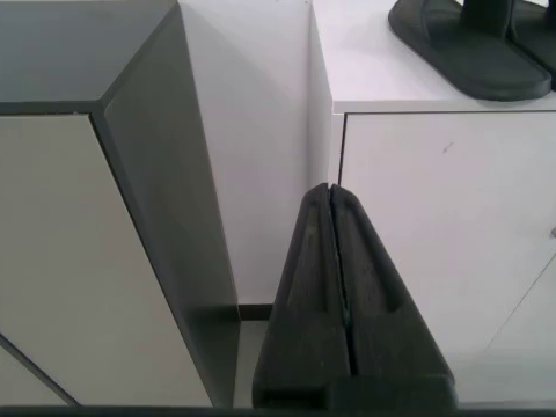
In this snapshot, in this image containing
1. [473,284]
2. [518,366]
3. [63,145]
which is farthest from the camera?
[518,366]

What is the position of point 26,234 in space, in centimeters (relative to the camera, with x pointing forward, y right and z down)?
(40.5, -26.2, 2.7)

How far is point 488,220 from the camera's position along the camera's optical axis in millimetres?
404

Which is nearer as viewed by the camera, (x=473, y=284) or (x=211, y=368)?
(x=473, y=284)

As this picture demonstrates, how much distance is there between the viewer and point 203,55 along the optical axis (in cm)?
57.9

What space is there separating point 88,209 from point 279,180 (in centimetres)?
41.2

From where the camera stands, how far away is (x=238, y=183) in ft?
2.46

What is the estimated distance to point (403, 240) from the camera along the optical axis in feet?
1.40

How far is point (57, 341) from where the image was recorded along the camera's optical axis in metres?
0.58

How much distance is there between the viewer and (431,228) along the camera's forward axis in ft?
1.35

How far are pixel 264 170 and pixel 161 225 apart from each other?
12.63 inches

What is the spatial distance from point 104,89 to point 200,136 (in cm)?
32.2

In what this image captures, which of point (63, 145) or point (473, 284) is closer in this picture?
point (63, 145)

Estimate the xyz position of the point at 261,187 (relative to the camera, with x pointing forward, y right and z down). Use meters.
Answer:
(0.759, -0.033, -0.042)

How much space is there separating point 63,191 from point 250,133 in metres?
0.36

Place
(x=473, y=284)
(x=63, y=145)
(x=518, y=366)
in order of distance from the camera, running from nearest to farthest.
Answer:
(x=63, y=145), (x=473, y=284), (x=518, y=366)

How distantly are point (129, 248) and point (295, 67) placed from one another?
0.36 m

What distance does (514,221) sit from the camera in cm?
40.7

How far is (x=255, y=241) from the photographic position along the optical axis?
0.87 metres

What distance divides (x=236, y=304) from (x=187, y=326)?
0.43 meters

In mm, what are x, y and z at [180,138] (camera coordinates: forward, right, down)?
(525, -133, -95)

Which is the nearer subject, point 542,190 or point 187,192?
point 542,190

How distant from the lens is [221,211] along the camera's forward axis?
0.80 meters
